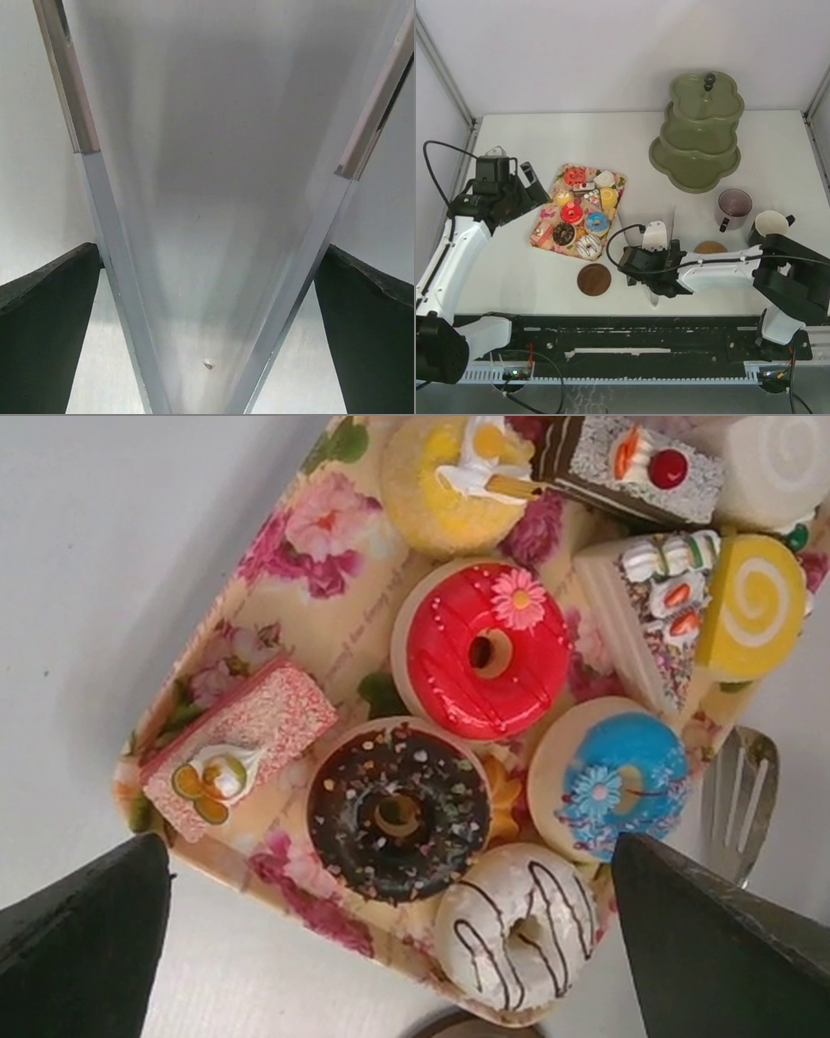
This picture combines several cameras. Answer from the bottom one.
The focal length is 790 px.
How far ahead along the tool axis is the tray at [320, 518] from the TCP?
6.6 in
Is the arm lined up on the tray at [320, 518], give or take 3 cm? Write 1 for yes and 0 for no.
0
